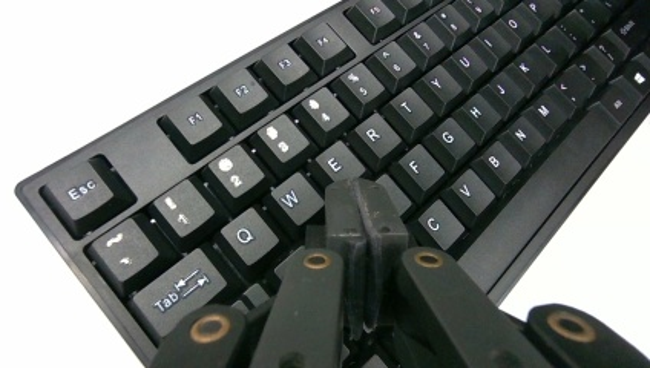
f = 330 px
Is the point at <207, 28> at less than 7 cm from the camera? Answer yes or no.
no
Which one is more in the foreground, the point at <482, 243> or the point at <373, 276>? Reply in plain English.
The point at <373, 276> is nearer the lens.
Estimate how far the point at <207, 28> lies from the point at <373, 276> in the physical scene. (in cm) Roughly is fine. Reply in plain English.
Looks like 13 cm.
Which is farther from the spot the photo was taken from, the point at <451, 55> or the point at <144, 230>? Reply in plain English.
the point at <451, 55>
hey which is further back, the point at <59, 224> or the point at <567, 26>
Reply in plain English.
The point at <567, 26> is deeper.
